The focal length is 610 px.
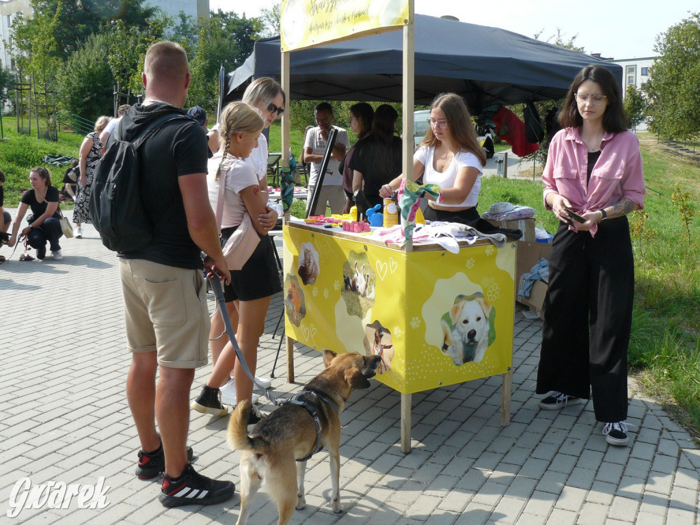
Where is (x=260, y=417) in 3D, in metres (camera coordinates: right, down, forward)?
(-0.55, 0.96, 3.77)

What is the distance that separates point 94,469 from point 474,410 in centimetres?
245

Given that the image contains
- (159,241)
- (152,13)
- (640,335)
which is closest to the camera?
(159,241)

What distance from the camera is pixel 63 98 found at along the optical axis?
3772 cm

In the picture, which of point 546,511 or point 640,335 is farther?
point 640,335

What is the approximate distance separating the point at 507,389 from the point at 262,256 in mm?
1788

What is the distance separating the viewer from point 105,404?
14.2ft

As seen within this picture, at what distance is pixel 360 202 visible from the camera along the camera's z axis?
6.55 metres

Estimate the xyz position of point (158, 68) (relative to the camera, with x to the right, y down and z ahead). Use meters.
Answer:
(-0.91, -0.92, 2.89)

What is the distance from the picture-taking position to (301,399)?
2943 millimetres

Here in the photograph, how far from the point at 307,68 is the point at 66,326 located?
3.57 metres

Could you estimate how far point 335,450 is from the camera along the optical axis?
9.84 ft

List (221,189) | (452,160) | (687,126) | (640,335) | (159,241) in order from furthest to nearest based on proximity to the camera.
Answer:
1. (687,126)
2. (640,335)
3. (452,160)
4. (221,189)
5. (159,241)

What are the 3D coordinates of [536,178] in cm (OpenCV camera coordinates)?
(866, -391, 2823)

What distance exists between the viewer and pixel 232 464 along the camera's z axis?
137 inches

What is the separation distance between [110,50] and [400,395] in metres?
38.8

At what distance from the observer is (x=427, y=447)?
371 cm

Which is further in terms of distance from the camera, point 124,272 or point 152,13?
point 152,13

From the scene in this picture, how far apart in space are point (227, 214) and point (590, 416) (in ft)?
8.98

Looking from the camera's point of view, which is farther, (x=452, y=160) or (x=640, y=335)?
(x=640, y=335)

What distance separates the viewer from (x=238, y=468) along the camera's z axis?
11.3ft

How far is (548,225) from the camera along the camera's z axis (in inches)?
425

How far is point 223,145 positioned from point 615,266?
2400 millimetres
